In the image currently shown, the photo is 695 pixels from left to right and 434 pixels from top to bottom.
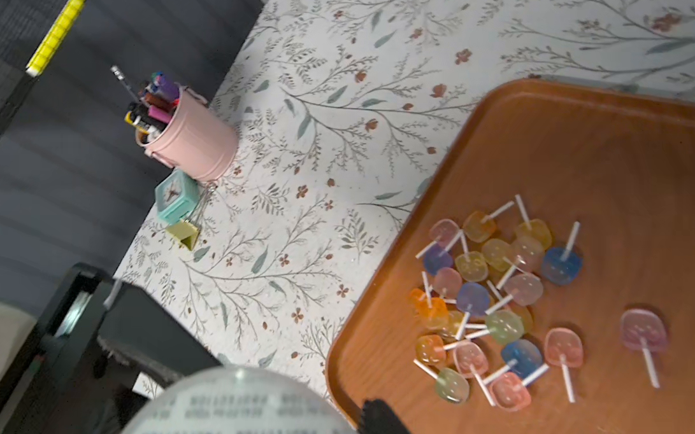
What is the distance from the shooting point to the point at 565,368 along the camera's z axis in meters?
0.321

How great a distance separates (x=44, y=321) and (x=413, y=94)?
411mm

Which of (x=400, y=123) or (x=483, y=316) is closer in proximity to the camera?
(x=483, y=316)

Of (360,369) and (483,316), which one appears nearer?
(483,316)

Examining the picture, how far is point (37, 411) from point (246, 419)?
0.288 feet

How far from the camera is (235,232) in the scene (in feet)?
1.760

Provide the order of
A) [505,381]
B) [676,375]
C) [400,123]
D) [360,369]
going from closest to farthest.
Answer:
[676,375] < [505,381] < [360,369] < [400,123]

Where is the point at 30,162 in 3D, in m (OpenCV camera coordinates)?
(-0.473, -0.074, 0.549)

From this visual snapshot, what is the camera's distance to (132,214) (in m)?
0.695

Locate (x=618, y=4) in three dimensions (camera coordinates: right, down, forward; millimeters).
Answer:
(212, -163, 398)

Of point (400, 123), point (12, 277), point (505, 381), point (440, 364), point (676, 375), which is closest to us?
point (676, 375)

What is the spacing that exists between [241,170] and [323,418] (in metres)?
0.526

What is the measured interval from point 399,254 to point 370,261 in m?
0.032

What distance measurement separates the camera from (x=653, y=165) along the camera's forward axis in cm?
34.2

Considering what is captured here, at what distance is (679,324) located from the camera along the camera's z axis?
306 mm

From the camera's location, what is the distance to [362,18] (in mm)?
559

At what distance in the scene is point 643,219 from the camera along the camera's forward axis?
33.3 cm

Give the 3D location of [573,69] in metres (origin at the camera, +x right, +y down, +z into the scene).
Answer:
(0.178, -0.115, 0.398)

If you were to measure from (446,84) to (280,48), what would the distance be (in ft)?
0.952

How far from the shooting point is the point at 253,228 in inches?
20.56

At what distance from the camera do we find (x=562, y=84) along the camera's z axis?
0.384 m

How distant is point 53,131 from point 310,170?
40.4 centimetres

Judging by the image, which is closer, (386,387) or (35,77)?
(386,387)
